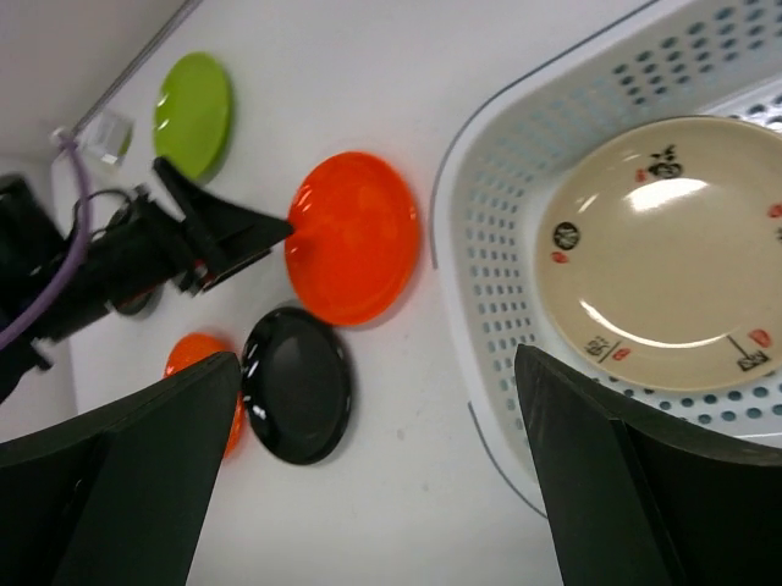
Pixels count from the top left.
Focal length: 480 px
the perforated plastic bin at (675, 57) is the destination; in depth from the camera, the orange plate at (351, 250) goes closer
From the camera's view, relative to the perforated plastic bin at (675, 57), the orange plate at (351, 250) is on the left.
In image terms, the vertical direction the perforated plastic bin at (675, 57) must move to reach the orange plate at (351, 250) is down.
